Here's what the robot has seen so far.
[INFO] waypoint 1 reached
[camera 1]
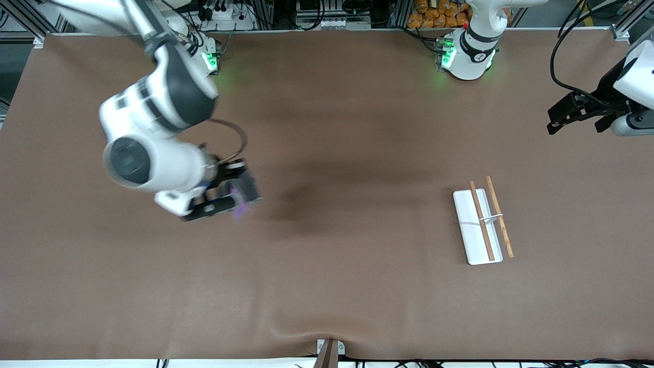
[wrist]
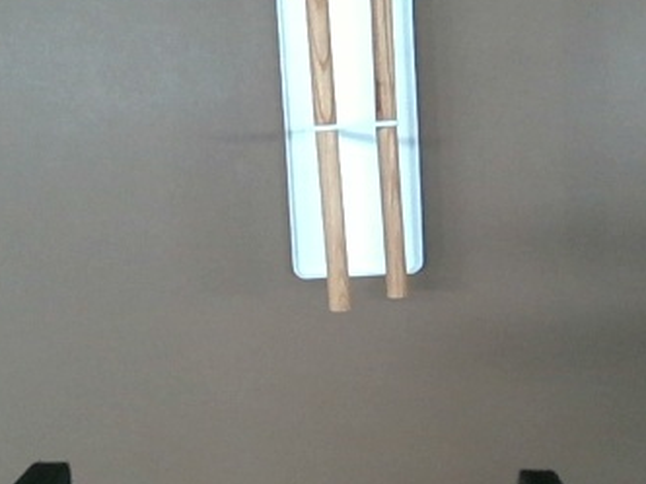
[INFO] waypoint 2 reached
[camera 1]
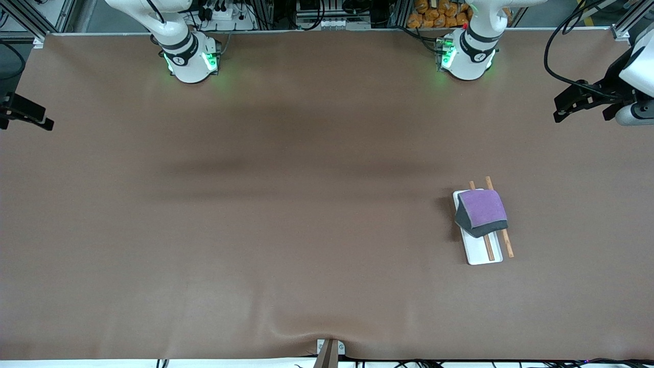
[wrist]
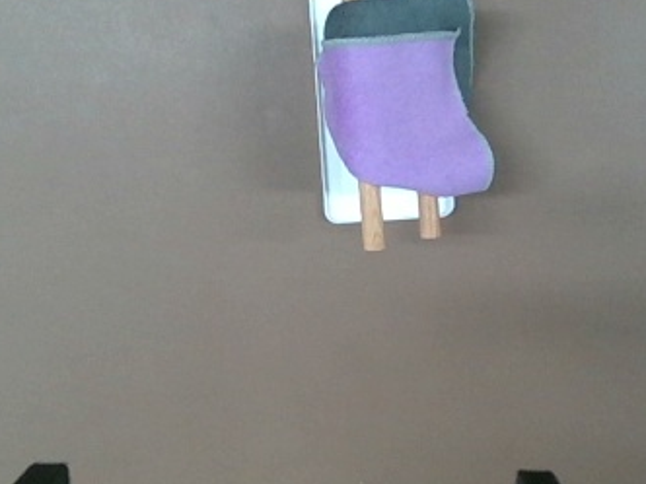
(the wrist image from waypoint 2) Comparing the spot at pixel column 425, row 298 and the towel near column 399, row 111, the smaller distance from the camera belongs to the towel near column 399, row 111.
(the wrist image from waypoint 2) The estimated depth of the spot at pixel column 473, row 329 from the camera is 637 millimeters.
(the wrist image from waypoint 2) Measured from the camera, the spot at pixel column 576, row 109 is 598 millimeters away.
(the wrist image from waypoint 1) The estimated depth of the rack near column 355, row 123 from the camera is 592 millimeters.
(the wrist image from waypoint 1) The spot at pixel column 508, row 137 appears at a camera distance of 602 millimeters.
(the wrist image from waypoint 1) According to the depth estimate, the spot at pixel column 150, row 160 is 618 millimeters from the camera.
